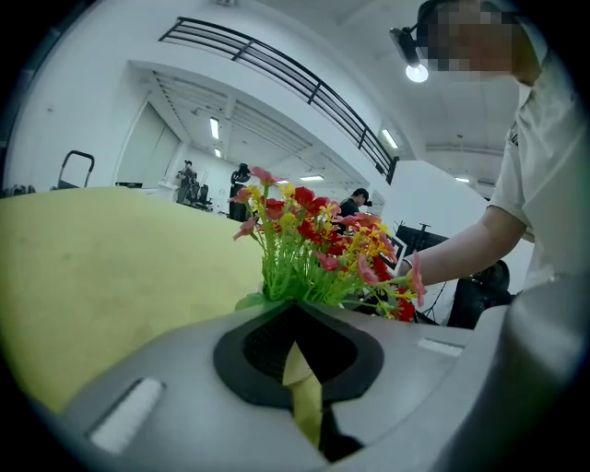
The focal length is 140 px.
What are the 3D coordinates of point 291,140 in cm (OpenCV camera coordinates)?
(-6.2, -218.2, 292.2)

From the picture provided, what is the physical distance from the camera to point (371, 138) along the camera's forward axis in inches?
115.53

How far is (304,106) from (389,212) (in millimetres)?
3225

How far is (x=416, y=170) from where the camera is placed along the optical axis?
9.482 ft

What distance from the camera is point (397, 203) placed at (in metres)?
3.19

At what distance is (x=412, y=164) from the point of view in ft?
9.83

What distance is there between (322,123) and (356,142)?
119.3 centimetres

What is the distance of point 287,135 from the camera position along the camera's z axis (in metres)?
2.78

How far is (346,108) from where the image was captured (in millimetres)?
2338

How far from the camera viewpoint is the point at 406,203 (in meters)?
2.99

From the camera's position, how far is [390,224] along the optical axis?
10.580 feet

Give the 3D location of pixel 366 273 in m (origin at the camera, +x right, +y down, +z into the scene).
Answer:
(0.049, 0.027, 0.087)
